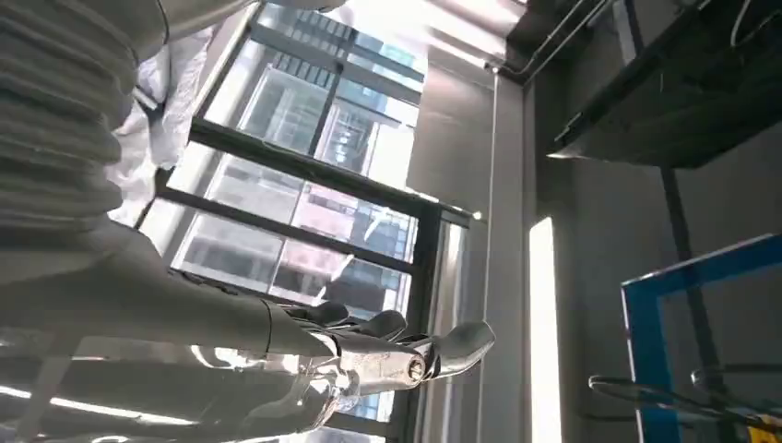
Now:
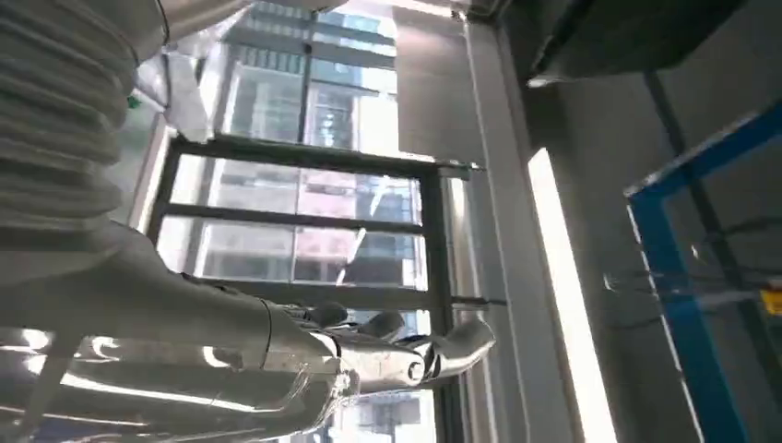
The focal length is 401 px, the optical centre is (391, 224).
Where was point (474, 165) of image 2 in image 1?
[477, 216]
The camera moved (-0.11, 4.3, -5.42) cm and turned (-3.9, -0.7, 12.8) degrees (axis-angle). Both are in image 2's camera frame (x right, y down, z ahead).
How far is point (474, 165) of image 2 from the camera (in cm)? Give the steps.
Same point in image 1: (477, 216)
Lens distortion: small
Without the rotation = (477, 216) rotated by (3.9, 0.7, -12.8) degrees = (476, 169)
Disparity in y = 169 - 165 = 4 px, too small to triangulate
Estimated depth ≈ 369.3 cm
